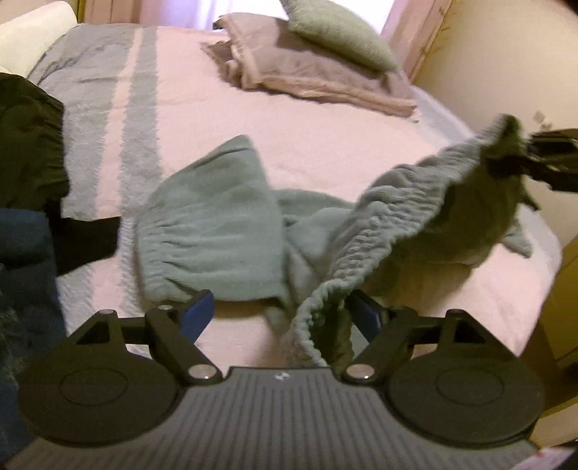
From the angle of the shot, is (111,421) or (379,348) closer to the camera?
(111,421)

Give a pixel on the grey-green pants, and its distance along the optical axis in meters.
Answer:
[212, 231], 0.270 meters

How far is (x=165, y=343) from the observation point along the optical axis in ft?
0.242

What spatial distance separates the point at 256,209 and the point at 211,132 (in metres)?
0.244

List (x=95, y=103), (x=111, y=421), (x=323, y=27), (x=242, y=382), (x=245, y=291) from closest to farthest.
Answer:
(x=111, y=421)
(x=242, y=382)
(x=245, y=291)
(x=95, y=103)
(x=323, y=27)

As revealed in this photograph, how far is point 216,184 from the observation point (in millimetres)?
290

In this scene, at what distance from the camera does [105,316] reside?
0.268 feet

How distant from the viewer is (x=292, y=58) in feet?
2.027

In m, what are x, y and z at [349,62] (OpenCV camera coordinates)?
(0.193, -0.569, 0.707)

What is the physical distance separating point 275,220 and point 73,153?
33.2 centimetres

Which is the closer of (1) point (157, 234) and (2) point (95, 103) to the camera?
(1) point (157, 234)

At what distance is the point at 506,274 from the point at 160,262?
706mm

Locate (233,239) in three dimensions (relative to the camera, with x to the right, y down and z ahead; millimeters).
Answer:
(-55, -2, 267)

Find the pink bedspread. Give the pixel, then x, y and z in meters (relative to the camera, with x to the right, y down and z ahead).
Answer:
(324, 137), at (0.077, -0.222, 0.548)

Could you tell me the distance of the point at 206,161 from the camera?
0.976 feet

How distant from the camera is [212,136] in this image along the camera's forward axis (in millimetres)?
429

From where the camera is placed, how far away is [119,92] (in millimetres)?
422

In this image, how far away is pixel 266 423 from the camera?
4.8 centimetres

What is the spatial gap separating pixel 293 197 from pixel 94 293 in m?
0.258
